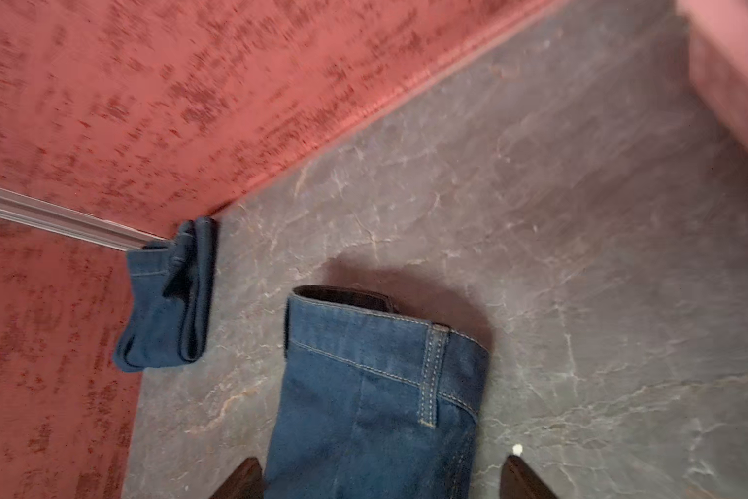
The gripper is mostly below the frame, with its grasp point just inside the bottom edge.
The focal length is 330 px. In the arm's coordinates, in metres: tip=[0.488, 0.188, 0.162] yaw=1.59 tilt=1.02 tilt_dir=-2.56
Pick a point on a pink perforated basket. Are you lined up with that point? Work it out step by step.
Pink perforated basket: at (741, 44)
Spot straight below the gripper: (529, 443)
Gap right in the picture ≈ 0.109 m
Gap up in the picture ≈ 0.120 m
Picture right, in the arm's axes = (cos(yaw), sin(yaw)) = (cos(1.59), sin(1.59)) = (-0.019, 1.000)
Picture up, in the arm's axes = (-sin(yaw), cos(yaw)) = (-1.000, -0.019)
Move = gap right × picture right + gap up × picture up = 0.109 × (-0.019, 1.000) + 0.120 × (-1.000, -0.019) = (-0.122, 0.107) m
Target = tip + move = (0.488, 0.188) + (-0.122, 0.107) = (0.366, 0.295) m
Length of the move = √((-0.122)² + 0.107²) = 0.162 m
Lined up (within 0.02 m)? 0.162 ≥ 0.02, so no
